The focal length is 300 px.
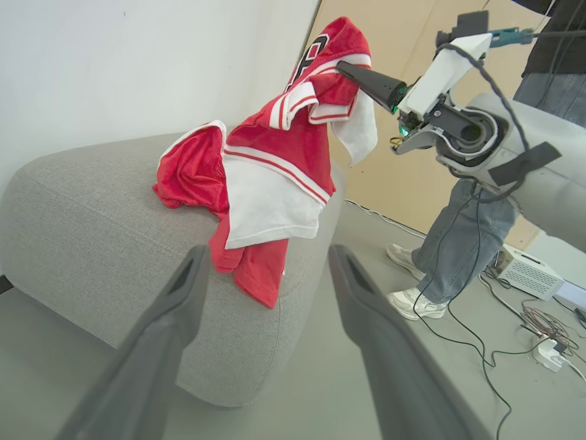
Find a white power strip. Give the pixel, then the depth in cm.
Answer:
(547, 354), 107.3 cm

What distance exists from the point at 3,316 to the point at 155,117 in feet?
1.807

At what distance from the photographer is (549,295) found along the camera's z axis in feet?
5.062

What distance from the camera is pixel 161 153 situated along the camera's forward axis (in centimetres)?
60.8

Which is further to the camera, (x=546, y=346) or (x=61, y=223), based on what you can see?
(x=546, y=346)

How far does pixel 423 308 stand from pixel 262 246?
2.809 feet

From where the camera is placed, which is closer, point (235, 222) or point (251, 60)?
point (235, 222)

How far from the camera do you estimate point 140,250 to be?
0.414 m

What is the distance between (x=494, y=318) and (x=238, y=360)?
1.247m

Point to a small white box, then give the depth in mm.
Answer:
(529, 274), 1553 mm

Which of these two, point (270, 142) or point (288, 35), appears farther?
point (288, 35)

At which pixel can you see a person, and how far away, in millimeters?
[470,226], 977 millimeters

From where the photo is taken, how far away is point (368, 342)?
7.5 cm

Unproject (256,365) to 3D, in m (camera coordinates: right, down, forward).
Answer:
(-0.054, 0.211, 0.432)

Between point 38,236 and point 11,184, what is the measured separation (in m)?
0.105

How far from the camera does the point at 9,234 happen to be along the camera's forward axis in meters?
0.448

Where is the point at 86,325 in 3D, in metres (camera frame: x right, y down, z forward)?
(-0.340, 0.174, 0.469)

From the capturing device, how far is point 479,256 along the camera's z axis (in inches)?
38.21

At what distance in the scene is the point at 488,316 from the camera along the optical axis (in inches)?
49.16

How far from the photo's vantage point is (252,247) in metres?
0.383
